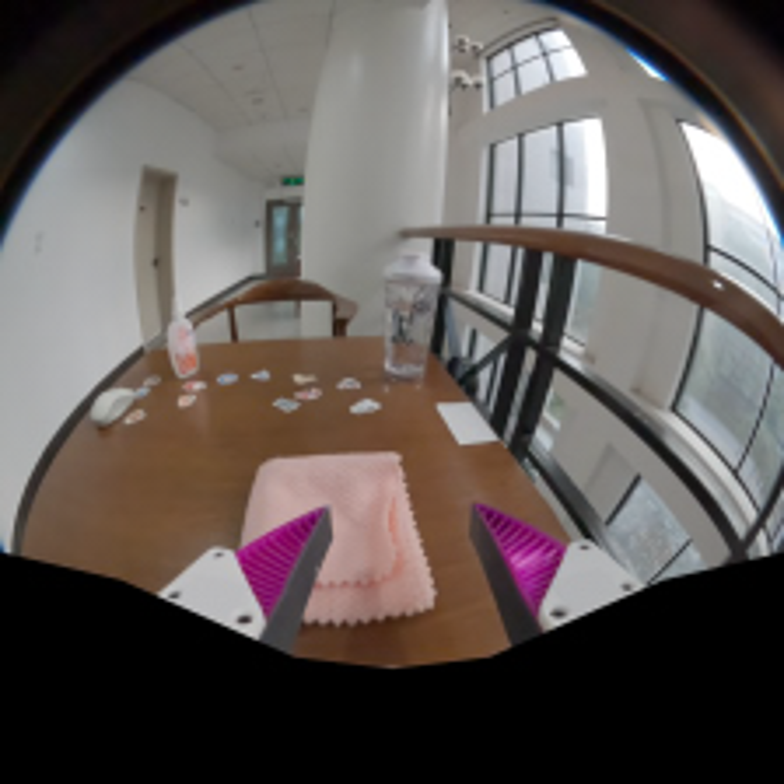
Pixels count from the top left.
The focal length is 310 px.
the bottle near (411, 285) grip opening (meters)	0.069
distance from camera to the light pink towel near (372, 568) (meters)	0.201
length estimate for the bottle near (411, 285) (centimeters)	19.8
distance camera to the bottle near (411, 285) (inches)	16.9
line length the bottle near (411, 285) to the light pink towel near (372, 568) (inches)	14.5
